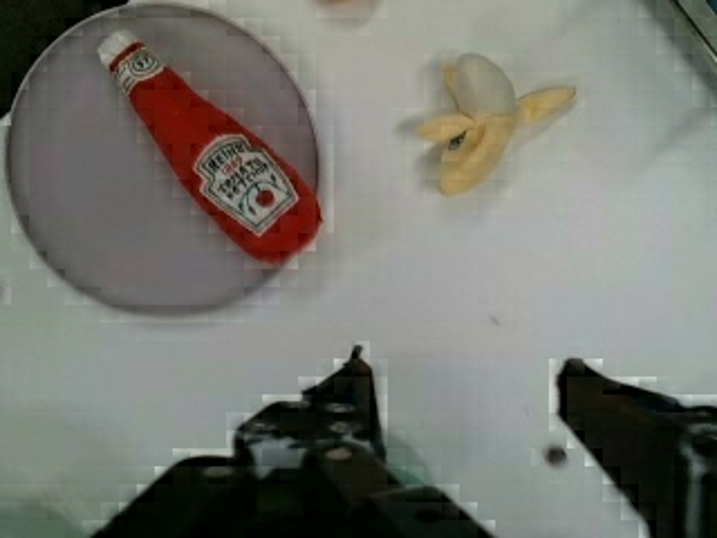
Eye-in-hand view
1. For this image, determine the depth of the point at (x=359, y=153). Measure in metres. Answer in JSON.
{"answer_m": 0.571}
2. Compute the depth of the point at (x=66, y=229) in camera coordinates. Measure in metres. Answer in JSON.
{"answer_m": 0.557}
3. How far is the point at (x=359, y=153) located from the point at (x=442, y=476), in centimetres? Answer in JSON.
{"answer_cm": 27.2}
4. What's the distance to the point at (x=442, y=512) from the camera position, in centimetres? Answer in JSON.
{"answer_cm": 8.5}
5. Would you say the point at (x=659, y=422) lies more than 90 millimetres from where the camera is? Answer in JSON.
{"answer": true}
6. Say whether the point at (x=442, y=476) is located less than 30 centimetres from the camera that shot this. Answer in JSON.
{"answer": false}
